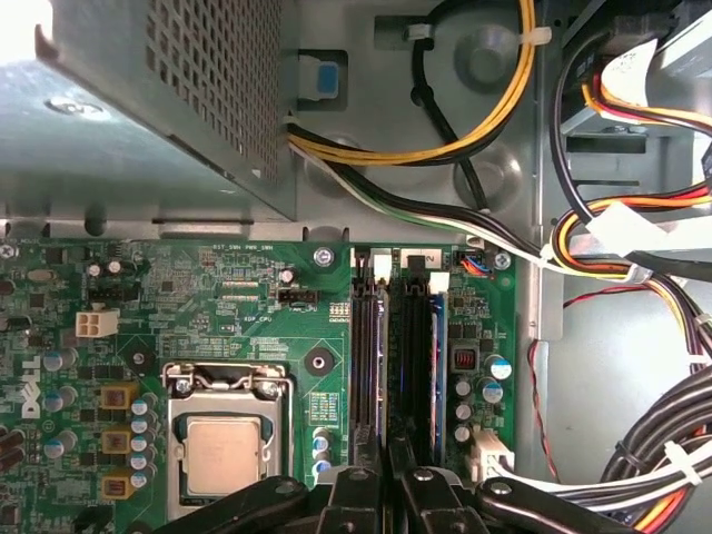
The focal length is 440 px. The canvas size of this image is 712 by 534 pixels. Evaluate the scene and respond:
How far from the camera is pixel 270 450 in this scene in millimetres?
179

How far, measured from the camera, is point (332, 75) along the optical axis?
0.627ft

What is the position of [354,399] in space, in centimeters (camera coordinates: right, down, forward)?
(0.0, 5.0, 17.3)

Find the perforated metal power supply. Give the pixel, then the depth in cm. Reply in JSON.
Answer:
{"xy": [146, 100], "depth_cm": 5.9}

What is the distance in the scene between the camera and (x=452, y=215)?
0.179 m

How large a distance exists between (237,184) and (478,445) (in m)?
0.127

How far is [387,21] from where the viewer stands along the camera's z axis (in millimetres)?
191

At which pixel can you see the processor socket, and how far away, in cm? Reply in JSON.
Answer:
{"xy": [224, 446], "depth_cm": 17.8}

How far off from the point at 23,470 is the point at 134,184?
157 mm

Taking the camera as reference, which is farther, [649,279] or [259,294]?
[259,294]

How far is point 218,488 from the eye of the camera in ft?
0.587

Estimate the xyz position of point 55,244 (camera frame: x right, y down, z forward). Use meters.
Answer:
(-0.127, -0.012, 0.184)

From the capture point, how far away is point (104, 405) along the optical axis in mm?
178

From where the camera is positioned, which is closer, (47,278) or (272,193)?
(272,193)

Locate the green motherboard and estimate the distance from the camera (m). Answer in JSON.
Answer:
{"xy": [224, 289], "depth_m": 0.183}

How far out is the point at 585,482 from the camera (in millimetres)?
197

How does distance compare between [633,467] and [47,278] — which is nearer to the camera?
[633,467]

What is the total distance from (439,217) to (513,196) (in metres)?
0.038

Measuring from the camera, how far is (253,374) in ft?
0.595

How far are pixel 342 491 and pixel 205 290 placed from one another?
114 millimetres
